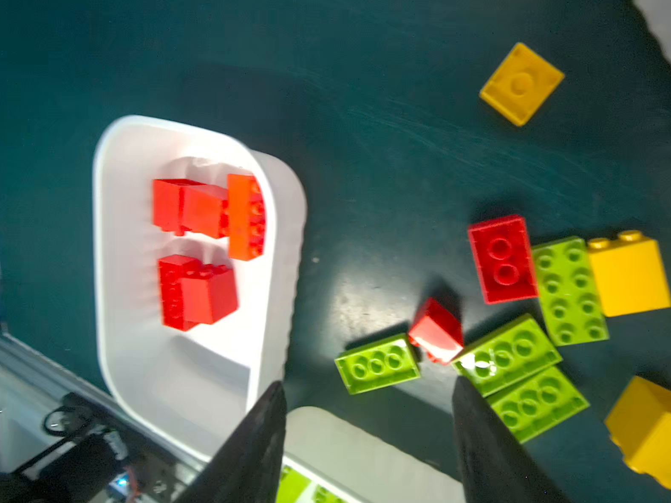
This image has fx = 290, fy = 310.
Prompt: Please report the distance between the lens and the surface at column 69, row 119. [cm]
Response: 33.5 cm.

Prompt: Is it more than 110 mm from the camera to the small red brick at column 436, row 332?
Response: Yes

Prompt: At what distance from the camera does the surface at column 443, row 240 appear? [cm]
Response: Around 20.2 cm.

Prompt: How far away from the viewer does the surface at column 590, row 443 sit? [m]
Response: Looks like 0.194 m.

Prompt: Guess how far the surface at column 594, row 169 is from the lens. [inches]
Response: 6.2 in, roughly.

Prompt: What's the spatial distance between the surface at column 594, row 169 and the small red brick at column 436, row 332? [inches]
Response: approx 5.4 in

